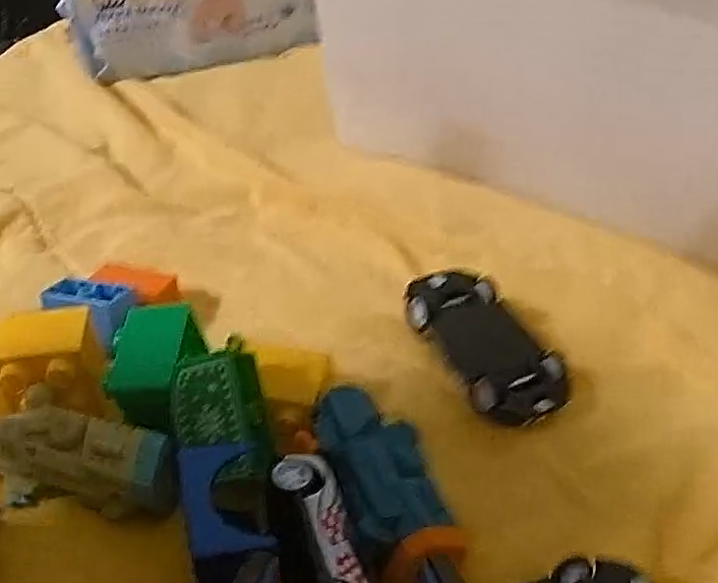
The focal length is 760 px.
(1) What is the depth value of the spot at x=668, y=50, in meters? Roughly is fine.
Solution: Roughly 0.25 m from the viewpoint.
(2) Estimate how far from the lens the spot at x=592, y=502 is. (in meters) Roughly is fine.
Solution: The camera is 0.20 m from the spot at x=592, y=502.
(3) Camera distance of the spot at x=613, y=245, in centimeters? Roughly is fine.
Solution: Maybe 31 cm.
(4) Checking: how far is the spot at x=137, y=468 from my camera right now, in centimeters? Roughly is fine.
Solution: Around 19 cm.
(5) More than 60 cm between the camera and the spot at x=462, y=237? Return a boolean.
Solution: false
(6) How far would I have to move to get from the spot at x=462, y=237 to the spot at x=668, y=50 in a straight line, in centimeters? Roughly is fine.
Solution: Roughly 11 cm.
